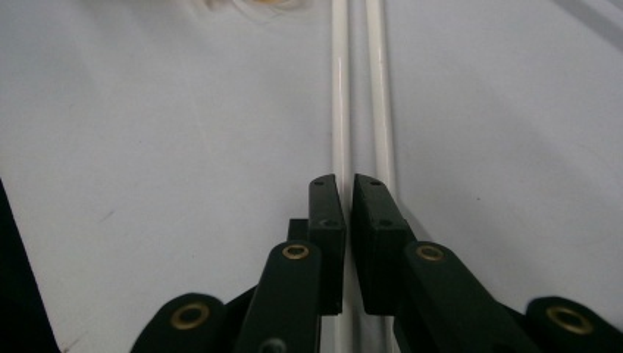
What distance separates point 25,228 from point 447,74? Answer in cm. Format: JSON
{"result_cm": 17.3}
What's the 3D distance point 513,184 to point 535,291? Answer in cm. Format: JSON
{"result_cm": 3.5}
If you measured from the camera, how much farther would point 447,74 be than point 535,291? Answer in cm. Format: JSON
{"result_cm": 3.0}
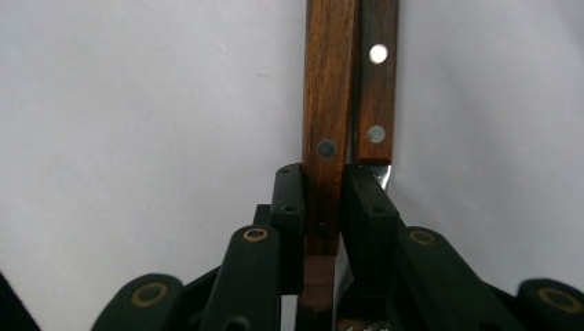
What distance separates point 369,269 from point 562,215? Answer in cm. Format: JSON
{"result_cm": 9.1}
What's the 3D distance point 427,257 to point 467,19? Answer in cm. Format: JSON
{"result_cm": 9.1}
